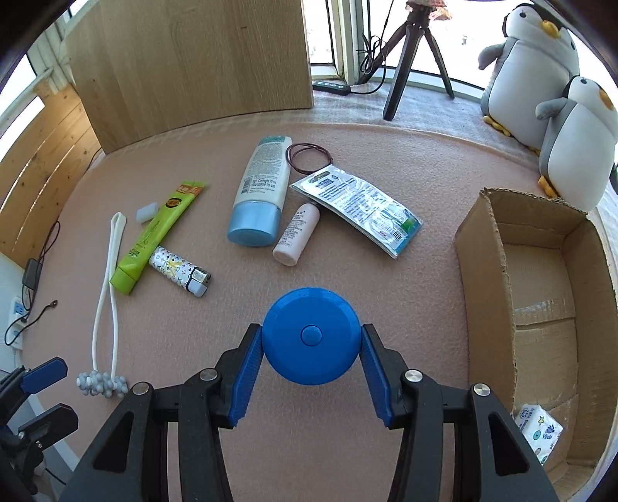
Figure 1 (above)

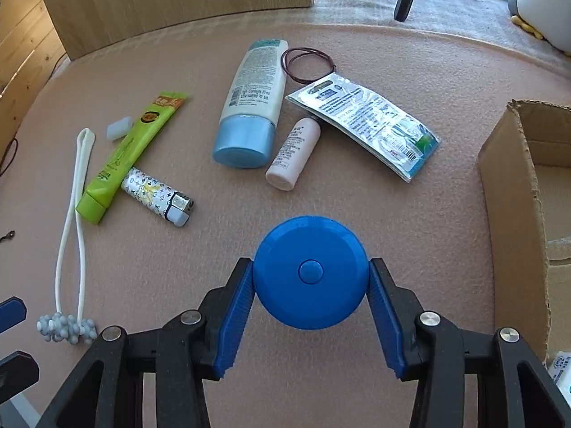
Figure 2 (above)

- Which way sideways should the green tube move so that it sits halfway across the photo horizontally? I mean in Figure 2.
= right
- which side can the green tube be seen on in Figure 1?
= left
